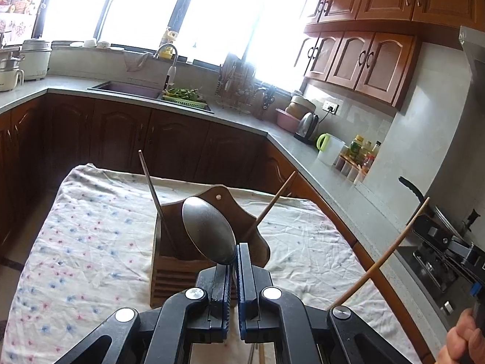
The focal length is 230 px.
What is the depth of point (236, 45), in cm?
165.8
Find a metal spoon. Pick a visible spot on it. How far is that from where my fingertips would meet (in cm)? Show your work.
Where the fingertips would meet: pixel (230, 251), depth ~ 13.1 cm
Metal spoon: pixel (208, 229), depth ~ 9.6 cm
Forward = object depth - fingertip depth = 9.6 - 13.1 = -3.5 cm
Right of the fingertips ~ -0.9 cm
Down from the fingertips ~ -1.9 cm
Total distance = sqrt(forward**2 + right**2 + down**2) = sqrt((-3.5)**2 + (-0.9)**2 + (-1.9)**2) = 4.1 cm
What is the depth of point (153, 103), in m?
1.126
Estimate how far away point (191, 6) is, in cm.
138.8
